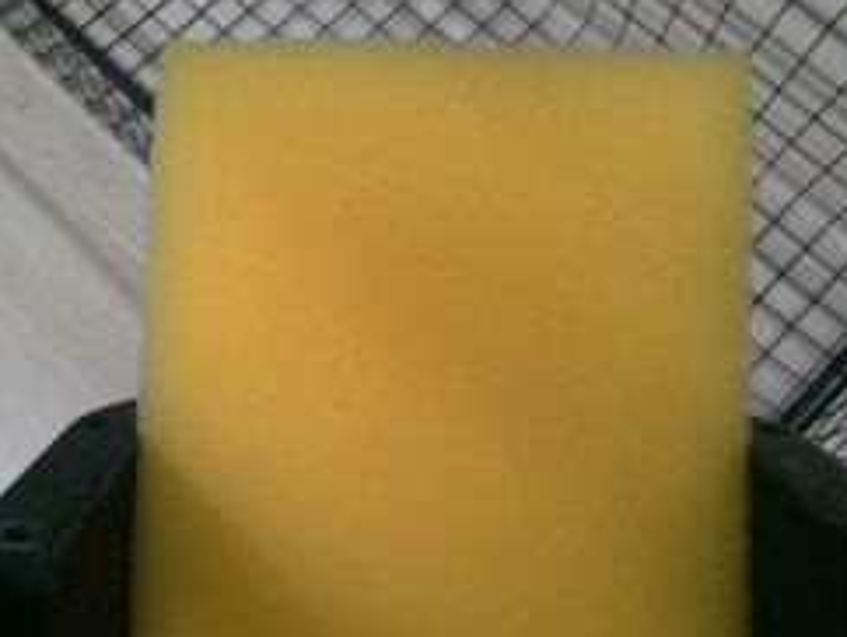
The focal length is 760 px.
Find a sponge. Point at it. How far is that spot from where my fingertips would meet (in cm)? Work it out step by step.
Where the fingertips would meet: pixel (404, 446), depth ≈ 11.2 cm
Sponge: pixel (446, 404), depth ≈ 8.1 cm
Ahead = object depth - fingertip depth = 8.1 - 11.2 = -3.1 cm
Right of the fingertips ≈ 0.2 cm
Down from the fingertips ≈ -0.7 cm
Straight-line distance = sqrt(ahead^2 + right^2 + down^2) = sqrt((-3.1)^2 + 0.2^2 + (-0.7)^2) = 3.2 cm
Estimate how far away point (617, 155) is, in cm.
8.3
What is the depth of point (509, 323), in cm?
8.2
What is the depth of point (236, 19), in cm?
26.8
